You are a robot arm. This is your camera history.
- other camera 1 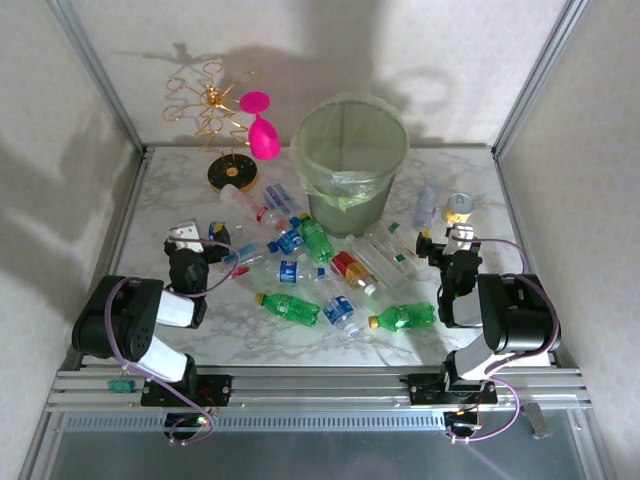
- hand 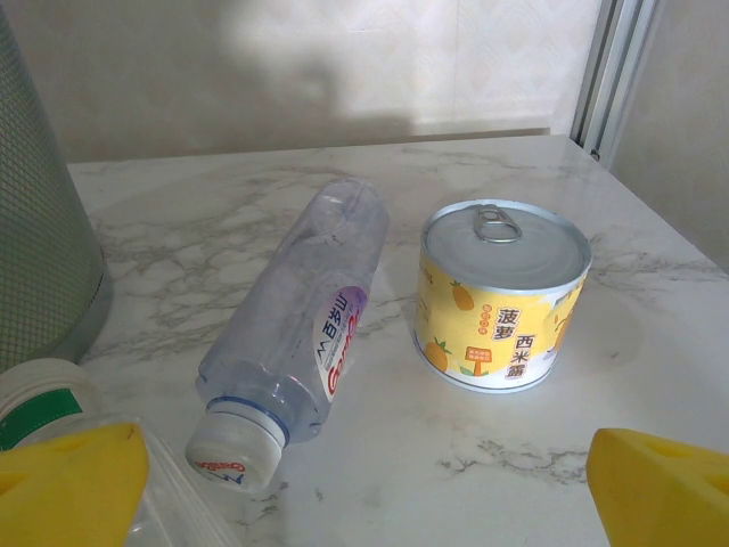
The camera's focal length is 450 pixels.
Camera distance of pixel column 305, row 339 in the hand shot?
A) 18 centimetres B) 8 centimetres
A)
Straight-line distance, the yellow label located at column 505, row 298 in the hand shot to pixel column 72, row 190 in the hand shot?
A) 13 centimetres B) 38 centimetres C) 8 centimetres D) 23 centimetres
D)
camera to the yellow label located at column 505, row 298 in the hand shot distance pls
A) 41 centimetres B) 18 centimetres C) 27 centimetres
B)
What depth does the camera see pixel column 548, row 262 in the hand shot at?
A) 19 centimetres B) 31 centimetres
A)
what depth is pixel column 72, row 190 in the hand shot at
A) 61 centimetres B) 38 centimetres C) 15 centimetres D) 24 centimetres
D)
